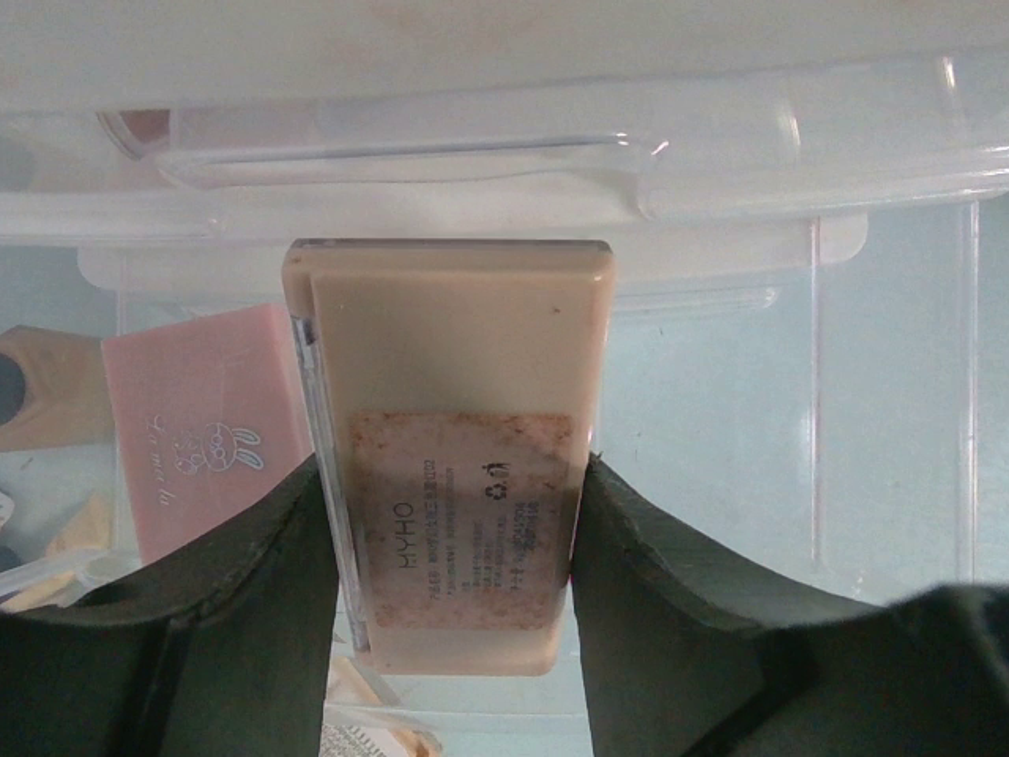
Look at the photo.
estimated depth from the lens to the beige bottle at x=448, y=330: 9.7cm
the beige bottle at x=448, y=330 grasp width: 4.5cm
